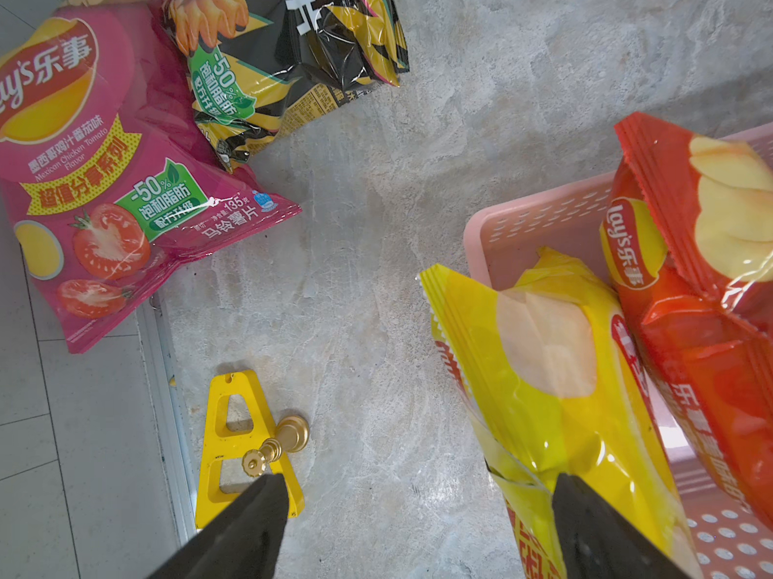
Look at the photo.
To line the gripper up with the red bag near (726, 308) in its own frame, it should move 12 cm right and 3 cm up.
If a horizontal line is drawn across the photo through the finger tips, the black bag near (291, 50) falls above it.
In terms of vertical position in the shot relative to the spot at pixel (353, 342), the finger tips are further down.
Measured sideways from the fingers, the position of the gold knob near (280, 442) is 12 cm left.
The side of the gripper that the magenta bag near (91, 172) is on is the left.
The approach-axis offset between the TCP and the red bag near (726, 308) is 5 cm.
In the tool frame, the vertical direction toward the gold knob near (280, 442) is down.
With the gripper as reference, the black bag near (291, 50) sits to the left.
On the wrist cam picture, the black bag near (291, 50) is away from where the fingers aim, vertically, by 13 cm up.
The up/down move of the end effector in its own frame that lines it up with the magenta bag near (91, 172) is 6 cm up.
